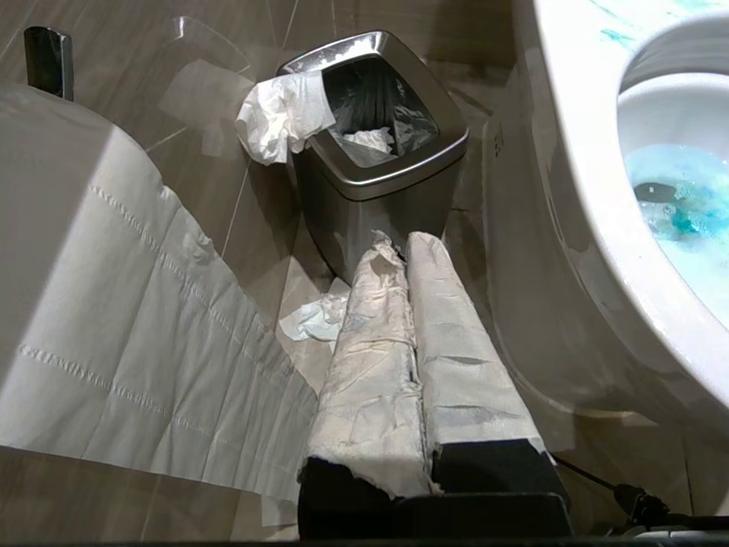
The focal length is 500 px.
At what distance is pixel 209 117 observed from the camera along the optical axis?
45.1 centimetres

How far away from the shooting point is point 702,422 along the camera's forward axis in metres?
0.36

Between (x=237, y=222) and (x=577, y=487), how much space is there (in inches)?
22.57

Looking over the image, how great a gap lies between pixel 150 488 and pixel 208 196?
0.27m

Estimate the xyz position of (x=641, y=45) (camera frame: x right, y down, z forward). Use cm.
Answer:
(24.3, -20.0, 43.5)

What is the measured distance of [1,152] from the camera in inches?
5.43

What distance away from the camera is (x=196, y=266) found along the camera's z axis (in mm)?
212

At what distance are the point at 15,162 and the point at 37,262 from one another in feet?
0.10

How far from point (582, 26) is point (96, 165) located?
1.444 feet

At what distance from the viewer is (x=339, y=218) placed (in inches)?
23.93

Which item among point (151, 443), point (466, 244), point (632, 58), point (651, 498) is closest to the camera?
point (151, 443)

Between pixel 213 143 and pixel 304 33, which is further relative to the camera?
pixel 304 33

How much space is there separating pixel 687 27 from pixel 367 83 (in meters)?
0.35

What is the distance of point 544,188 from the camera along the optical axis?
48.7 centimetres

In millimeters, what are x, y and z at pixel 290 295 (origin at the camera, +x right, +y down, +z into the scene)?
(-120, 37, 801)

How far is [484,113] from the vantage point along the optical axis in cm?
102.8

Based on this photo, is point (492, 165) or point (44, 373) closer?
point (44, 373)

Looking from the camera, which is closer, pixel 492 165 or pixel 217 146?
pixel 217 146

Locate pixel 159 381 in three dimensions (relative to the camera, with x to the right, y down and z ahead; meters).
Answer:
(-0.082, 0.043, 0.194)

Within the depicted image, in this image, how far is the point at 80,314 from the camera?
0.14 metres

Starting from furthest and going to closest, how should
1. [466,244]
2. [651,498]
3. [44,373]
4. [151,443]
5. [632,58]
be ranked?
[466,244]
[651,498]
[632,58]
[151,443]
[44,373]

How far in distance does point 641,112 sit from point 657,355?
0.31 metres

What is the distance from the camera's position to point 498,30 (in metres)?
1.04
